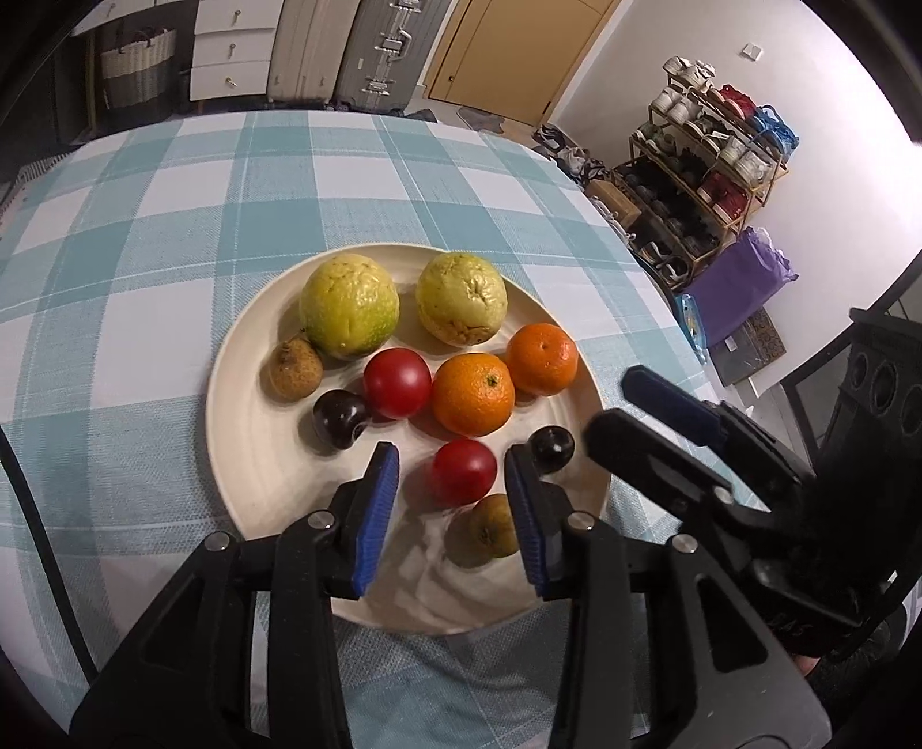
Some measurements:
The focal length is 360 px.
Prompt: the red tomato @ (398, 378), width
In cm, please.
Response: 3.0 cm.

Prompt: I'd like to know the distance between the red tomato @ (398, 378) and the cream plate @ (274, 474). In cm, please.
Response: 6.9 cm.

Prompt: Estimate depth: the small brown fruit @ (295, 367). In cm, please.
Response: 13.8 cm.

